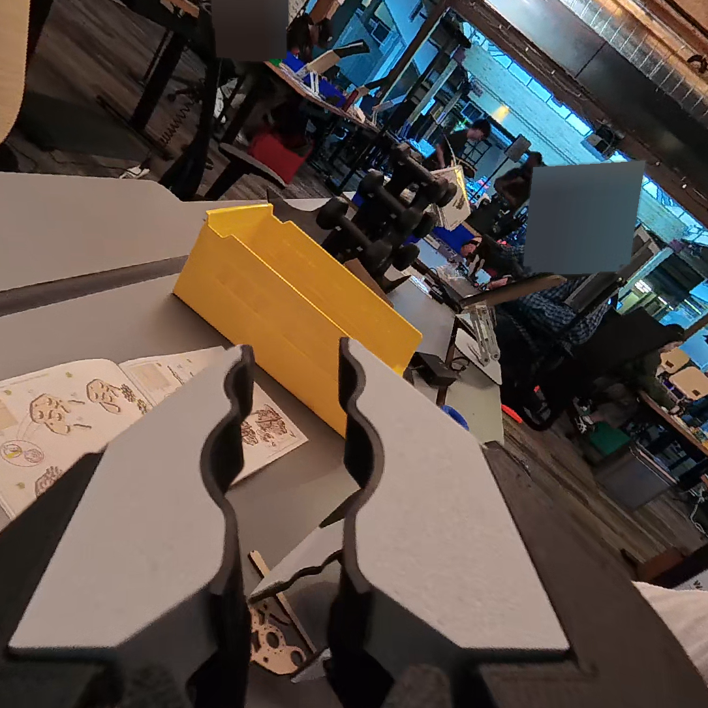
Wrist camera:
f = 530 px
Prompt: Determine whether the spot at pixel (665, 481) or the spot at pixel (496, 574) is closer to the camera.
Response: the spot at pixel (496, 574)

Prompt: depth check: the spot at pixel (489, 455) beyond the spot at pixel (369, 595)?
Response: yes

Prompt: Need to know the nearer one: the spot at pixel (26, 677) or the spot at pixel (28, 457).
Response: the spot at pixel (26, 677)

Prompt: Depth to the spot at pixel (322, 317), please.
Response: approx. 549 millimeters

